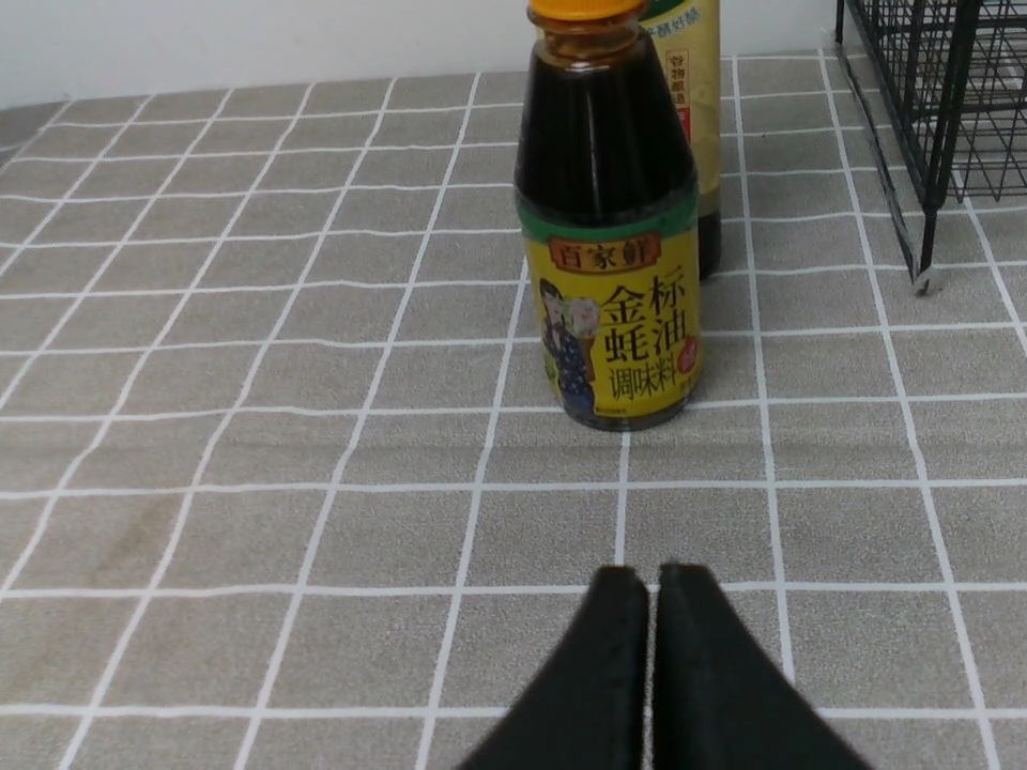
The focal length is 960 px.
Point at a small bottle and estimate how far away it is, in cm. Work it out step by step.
Pixel: (608, 194)
Opposite edges: (519, 216), (696, 213)
Size in pixels = √((696 - 519)² + (216 - 213)²) = 177 px
Real size ≈ 5.2 cm
Distance = focal length × real size / size in pixels = 960 × 5.2 / 177 = 28.2 cm
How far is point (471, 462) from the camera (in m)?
0.317
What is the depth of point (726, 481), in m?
0.304
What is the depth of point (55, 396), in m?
0.356
